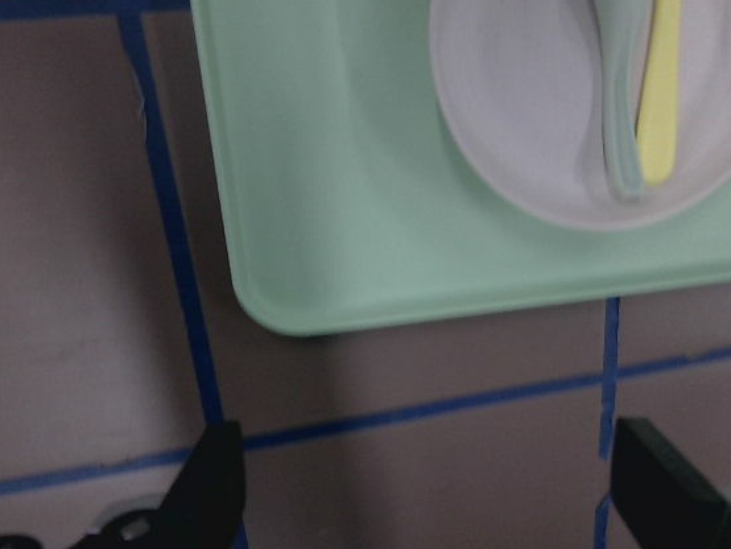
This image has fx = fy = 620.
Is the fork positioned to the left or right of the gripper in this frame? Answer: right
Where does the tray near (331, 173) sit relative to the end effector, in its frame, along all three axes? Answer in centimetres. Answer: 3.8 to the left; 6.4 up; 14.2 forward
Tell me the horizontal and vertical moves to align the end effector with the plate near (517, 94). Answer in centimetres. Answer: 5.0 to the right; 10.1 up
which way in the cam pic up or down so the jaws face the fork Answer: up
Going 7.5 cm along the direction the fingers point: short of the plate still? Answer: Yes
